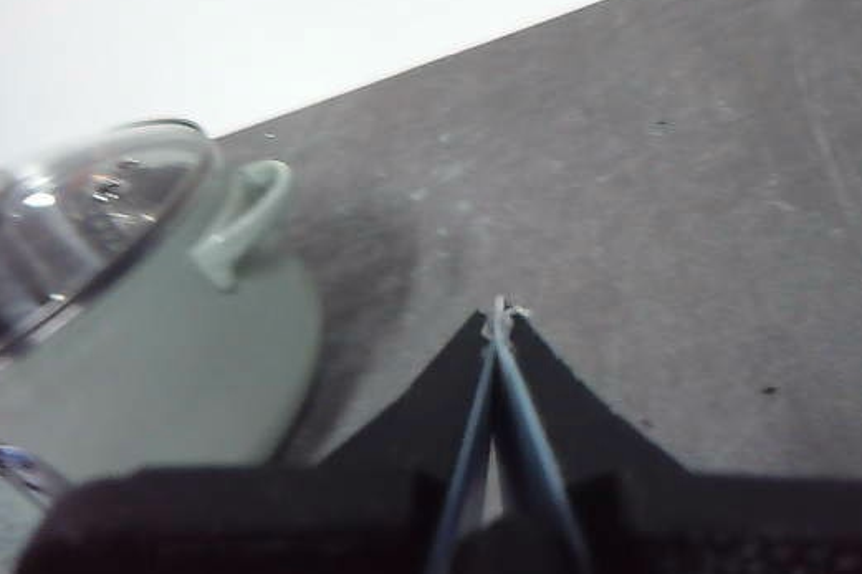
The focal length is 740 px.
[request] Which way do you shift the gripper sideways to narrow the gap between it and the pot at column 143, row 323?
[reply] left
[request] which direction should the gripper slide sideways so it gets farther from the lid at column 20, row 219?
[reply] right
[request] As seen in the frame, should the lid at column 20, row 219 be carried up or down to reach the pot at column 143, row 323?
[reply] down
